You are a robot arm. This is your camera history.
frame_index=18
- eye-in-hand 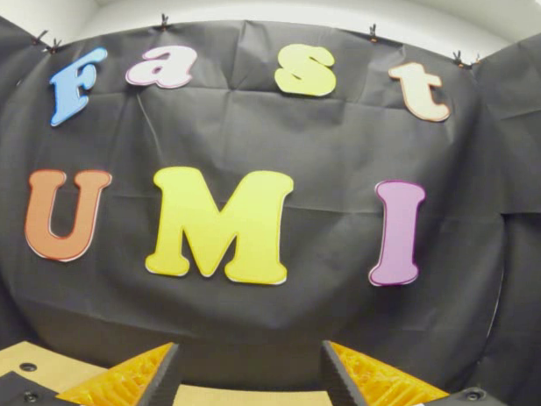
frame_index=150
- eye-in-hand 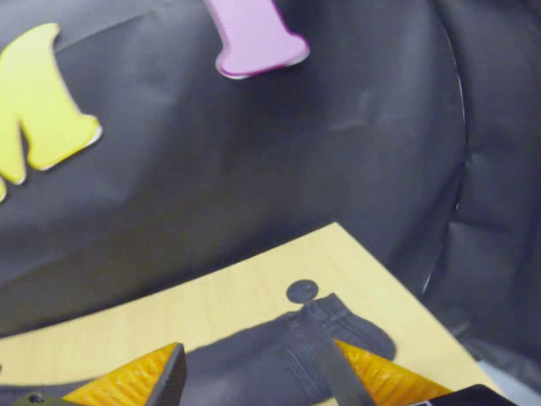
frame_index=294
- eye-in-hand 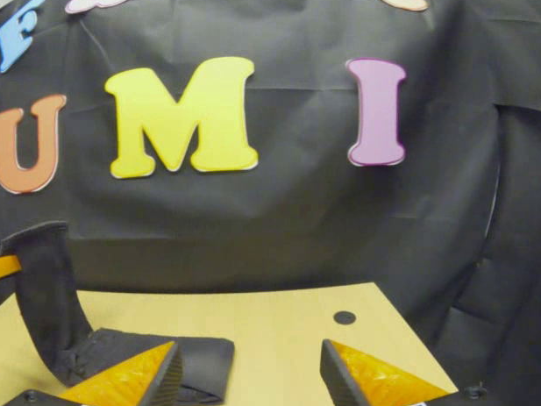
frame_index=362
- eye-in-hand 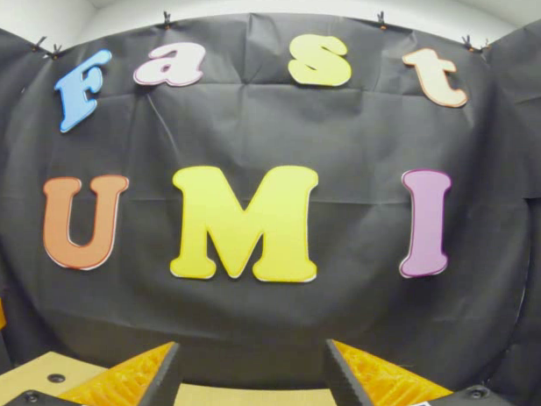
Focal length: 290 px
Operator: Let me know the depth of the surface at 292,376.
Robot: 59 cm, roughly.
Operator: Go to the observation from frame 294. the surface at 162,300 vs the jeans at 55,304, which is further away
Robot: It would be the surface at 162,300.
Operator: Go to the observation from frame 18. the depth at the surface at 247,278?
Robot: 57 cm, roughly.
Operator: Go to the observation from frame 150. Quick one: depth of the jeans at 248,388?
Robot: I'd estimate 29 cm.
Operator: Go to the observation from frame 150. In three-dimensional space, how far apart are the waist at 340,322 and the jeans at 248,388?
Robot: They're about 16 cm apart.
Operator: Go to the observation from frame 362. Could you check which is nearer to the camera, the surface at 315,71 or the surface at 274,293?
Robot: The surface at 274,293.
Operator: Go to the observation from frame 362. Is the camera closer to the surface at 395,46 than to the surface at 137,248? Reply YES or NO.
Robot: NO.
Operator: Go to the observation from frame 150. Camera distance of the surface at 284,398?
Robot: Around 26 cm.
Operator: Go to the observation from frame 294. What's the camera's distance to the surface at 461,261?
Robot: It's about 72 cm away.
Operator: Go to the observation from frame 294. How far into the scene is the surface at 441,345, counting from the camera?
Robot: 80 cm, roughly.
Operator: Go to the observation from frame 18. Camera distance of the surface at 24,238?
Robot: About 53 cm from the camera.
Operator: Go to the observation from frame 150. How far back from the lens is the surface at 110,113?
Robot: Around 36 cm.
